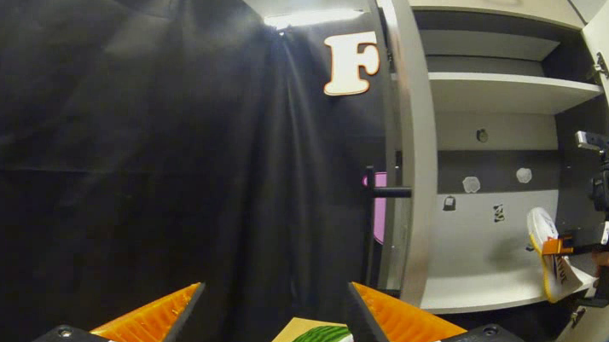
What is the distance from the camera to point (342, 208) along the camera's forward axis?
3.740ft

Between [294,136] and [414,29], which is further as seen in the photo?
[294,136]

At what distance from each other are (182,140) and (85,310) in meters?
0.499

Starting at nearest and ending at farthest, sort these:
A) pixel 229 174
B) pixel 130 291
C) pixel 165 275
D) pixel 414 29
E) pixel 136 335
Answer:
pixel 136 335 → pixel 414 29 → pixel 130 291 → pixel 165 275 → pixel 229 174

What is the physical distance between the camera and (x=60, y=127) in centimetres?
32.0

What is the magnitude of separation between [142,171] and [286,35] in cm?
102.7

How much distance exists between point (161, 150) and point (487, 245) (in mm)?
860

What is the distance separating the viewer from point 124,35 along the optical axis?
41.0cm

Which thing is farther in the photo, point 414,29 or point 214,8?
point 214,8

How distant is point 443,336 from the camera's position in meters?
0.079

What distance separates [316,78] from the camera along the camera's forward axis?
1152 mm

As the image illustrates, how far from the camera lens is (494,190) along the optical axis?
23.35 inches

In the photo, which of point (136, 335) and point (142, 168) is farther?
point (142, 168)

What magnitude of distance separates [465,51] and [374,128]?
56.1cm

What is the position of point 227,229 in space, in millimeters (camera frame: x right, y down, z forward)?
(-233, 205, 790)

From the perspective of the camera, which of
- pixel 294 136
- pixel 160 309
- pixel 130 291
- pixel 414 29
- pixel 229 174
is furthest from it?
pixel 294 136

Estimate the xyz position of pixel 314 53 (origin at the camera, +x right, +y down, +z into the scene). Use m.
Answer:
(0.055, -0.611, 1.147)

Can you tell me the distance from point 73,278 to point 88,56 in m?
0.474

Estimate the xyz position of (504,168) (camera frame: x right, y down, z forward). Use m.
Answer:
(0.535, -0.006, 0.585)

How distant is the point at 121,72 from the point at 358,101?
3.013 ft

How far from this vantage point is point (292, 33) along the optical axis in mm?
1161

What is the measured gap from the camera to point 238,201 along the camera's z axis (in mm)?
846

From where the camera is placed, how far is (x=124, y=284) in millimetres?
436
